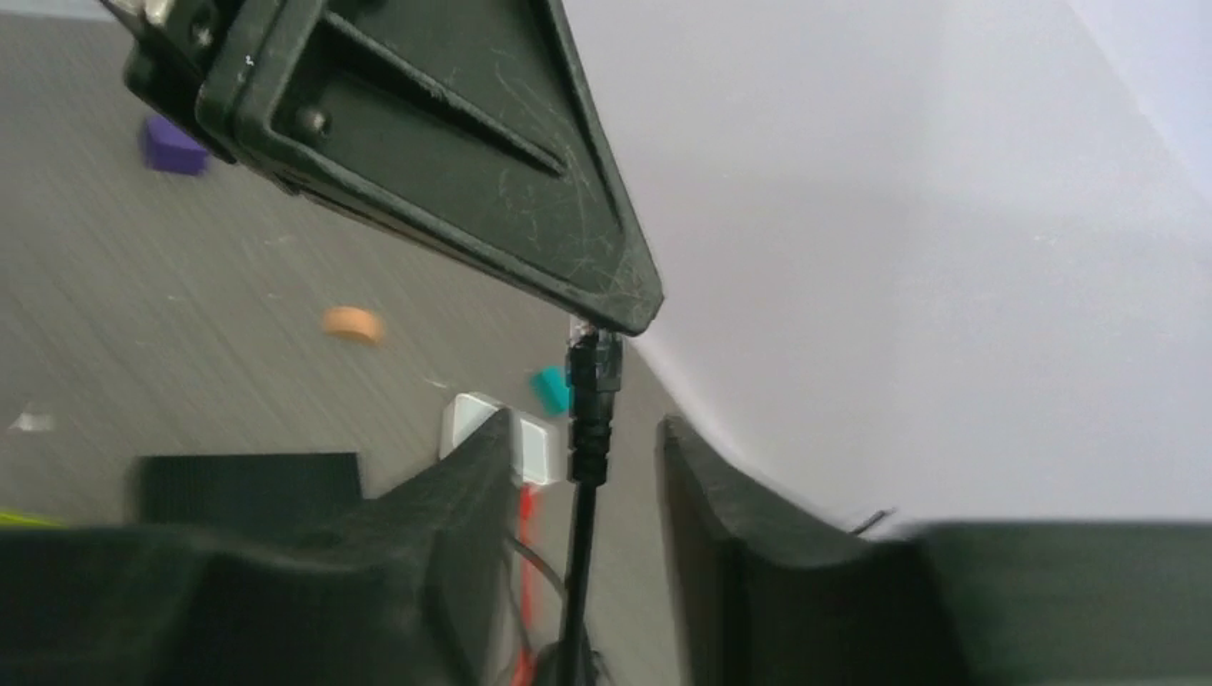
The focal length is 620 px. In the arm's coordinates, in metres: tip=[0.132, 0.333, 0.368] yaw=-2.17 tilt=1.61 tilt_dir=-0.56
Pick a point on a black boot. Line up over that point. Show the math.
Black boot: at (593, 365)
Spot straight below the gripper: (586, 425)
Error right in the image ≈ -0.011 m
Error up in the image ≈ 0.002 m
Image right, in the arm's axes = (cos(yaw), sin(yaw)) = (cos(-2.17), sin(-2.17)) = (-0.564, -0.826)
Image up, in the arm's axes = (-sin(yaw), cos(yaw)) = (0.826, -0.564)
Move = error right × image right + error up × image up = -0.011 × (-0.564, -0.826) + 0.002 × (0.826, -0.564) = (0.008, 0.008) m
Goal = tip + move = (0.132, 0.333) + (0.008, 0.008) = (0.140, 0.341) m
Distance to move = √(0.008² + 0.008²) = 0.011 m
Lined up before the move (within 0.02 m)? 0.011 < 0.02, so yes
